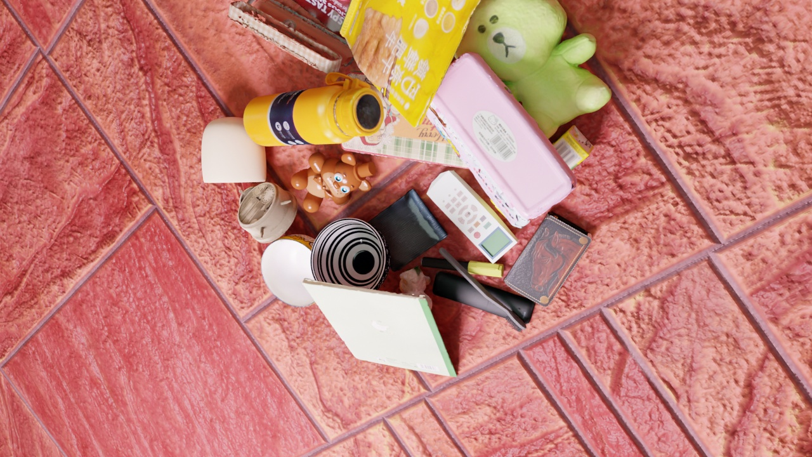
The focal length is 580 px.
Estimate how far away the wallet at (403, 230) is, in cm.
87.6
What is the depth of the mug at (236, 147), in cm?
91.5
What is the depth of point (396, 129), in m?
0.779
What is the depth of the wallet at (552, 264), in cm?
80.6
